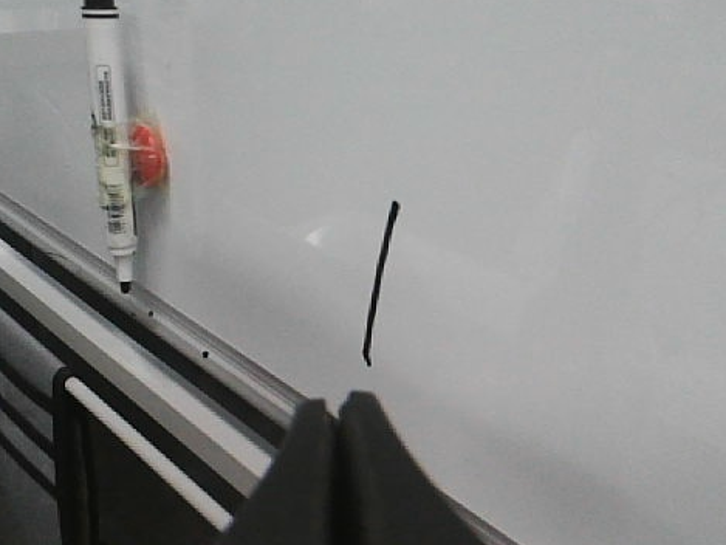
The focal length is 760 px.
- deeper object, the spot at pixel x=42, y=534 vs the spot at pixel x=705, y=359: the spot at pixel x=42, y=534
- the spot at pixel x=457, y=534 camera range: 0.08 m
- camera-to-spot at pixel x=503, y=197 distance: 0.23 m
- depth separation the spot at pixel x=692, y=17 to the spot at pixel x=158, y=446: 0.27 m
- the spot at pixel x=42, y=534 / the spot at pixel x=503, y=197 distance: 0.54 m
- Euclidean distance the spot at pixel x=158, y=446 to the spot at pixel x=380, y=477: 0.40 m
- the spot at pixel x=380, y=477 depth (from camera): 0.09 m
